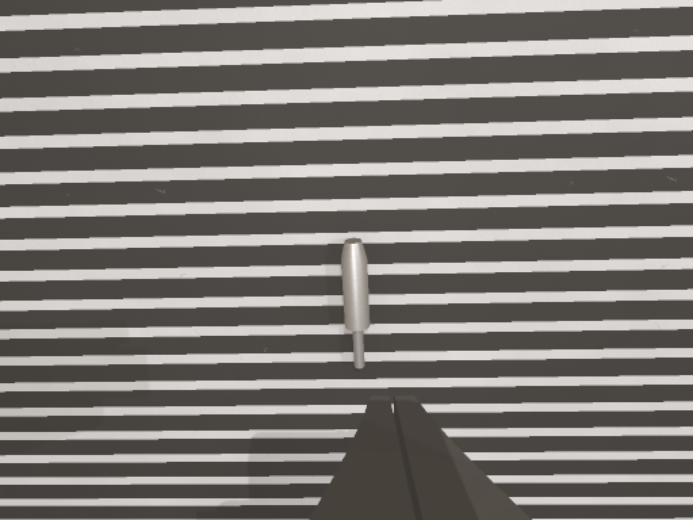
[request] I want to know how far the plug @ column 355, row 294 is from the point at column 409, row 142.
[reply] 5.5cm
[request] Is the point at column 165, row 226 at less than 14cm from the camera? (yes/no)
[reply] No
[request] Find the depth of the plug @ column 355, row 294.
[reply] 18.5cm
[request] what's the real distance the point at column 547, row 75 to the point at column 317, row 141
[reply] 7.6cm
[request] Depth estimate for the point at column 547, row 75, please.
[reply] 16.6cm
